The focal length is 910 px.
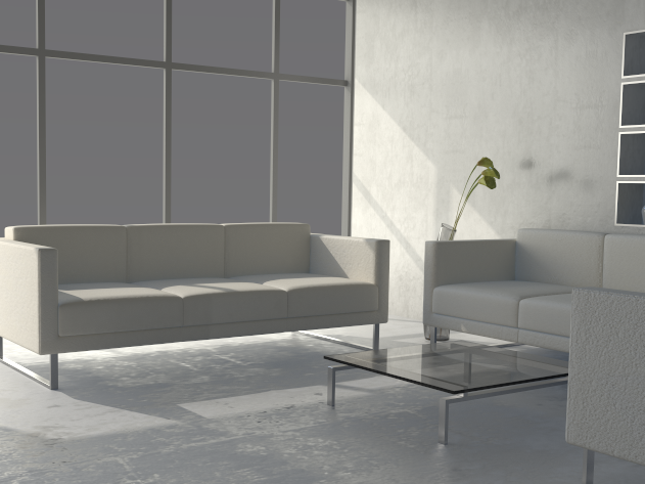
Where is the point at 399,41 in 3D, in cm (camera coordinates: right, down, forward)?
(51, -133, 610)

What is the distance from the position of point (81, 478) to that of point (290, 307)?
6.25ft

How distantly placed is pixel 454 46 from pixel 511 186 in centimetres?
100

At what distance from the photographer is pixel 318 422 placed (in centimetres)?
331

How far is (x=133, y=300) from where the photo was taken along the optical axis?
3901 millimetres

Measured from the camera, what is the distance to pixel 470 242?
4.81 m

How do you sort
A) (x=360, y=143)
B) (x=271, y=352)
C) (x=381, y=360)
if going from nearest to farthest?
(x=381, y=360), (x=271, y=352), (x=360, y=143)

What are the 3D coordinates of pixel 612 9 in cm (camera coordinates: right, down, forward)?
(150, -120, 477)

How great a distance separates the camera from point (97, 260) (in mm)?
4422

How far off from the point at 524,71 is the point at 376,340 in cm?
179

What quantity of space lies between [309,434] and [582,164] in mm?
2543

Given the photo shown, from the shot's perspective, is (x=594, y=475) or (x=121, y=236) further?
(x=121, y=236)

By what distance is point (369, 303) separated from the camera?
15.4 feet

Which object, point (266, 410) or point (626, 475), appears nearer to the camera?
point (626, 475)

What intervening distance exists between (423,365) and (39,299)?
158cm

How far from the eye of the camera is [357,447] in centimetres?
300

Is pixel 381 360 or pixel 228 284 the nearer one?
pixel 381 360

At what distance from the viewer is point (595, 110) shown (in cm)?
486

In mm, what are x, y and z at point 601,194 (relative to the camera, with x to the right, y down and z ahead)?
(1471, -247, 4837)

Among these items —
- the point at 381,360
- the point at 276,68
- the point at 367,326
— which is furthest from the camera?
the point at 276,68

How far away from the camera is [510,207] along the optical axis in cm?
534

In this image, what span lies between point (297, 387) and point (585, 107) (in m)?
2.26

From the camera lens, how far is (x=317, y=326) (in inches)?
178
